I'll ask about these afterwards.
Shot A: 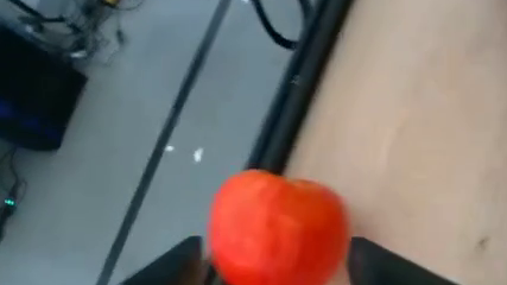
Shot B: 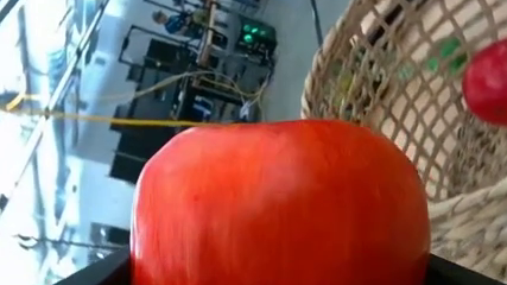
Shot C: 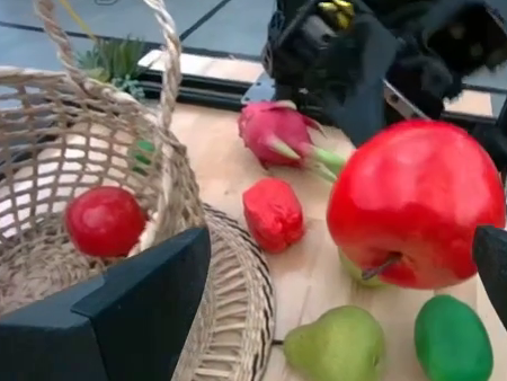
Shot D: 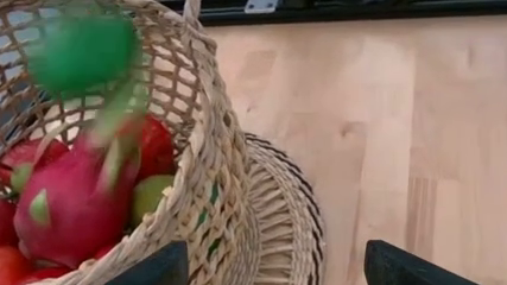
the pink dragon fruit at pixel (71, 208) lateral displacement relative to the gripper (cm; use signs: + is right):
-14
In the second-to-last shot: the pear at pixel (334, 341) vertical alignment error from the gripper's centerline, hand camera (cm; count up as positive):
-18
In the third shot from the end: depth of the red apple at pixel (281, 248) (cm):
7
